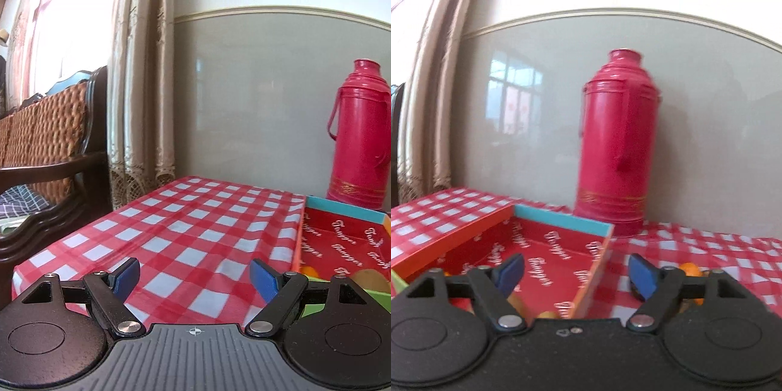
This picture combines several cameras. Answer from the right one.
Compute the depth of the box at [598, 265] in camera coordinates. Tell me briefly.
Looks like 0.209 meters.
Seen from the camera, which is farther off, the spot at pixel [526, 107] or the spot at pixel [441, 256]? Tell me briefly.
The spot at pixel [526, 107], I'd say.
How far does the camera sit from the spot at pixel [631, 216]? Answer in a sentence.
I'd estimate 0.402 meters.
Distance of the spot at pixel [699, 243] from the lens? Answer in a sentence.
It's about 0.399 meters away.
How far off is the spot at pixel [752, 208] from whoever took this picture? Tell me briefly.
Approximately 0.452 meters.
